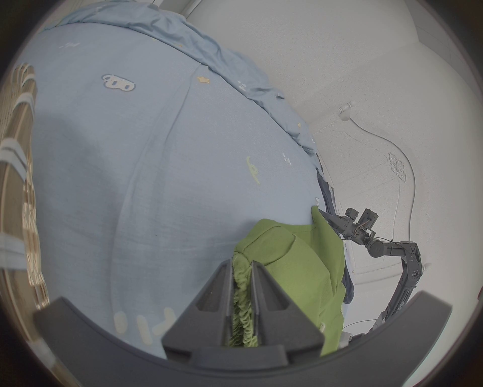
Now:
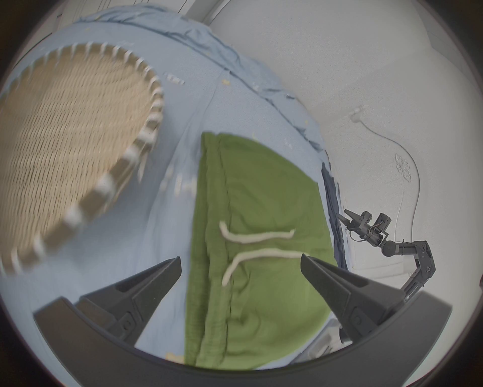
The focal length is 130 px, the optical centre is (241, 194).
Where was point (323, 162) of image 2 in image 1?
[316, 168]
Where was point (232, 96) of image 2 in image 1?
[213, 100]
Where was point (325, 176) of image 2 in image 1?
[321, 183]
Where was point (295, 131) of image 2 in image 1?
[290, 138]
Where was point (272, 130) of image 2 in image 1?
[269, 144]
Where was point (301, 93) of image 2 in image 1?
[285, 91]
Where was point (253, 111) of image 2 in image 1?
[243, 120]
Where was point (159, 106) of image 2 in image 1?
moved
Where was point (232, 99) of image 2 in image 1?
[214, 105]
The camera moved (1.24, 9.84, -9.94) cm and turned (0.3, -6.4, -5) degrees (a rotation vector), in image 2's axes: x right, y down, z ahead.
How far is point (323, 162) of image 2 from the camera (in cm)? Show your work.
In image 1: (316, 168)
Lens distortion: too large to triangulate
Depth ≈ 79.4 cm
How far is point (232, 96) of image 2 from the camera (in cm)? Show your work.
In image 1: (213, 100)
Lens distortion: too large to triangulate
Depth ≈ 32.2 cm
